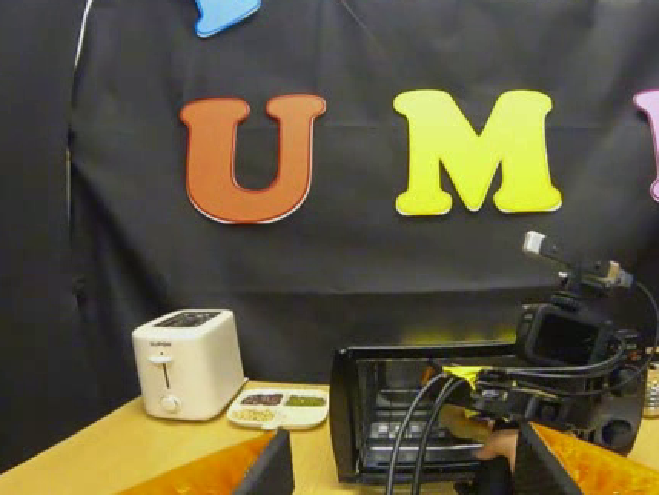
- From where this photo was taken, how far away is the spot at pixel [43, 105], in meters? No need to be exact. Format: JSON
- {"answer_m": 0.86}
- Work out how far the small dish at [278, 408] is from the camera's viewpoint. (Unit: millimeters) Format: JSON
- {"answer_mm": 696}
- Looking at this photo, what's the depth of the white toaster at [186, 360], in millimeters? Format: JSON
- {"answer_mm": 645}
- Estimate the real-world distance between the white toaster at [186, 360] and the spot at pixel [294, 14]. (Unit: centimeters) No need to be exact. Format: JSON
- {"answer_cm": 81}
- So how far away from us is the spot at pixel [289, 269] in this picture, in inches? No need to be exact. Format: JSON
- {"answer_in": 37}
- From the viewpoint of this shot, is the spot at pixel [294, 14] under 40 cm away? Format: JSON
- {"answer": false}
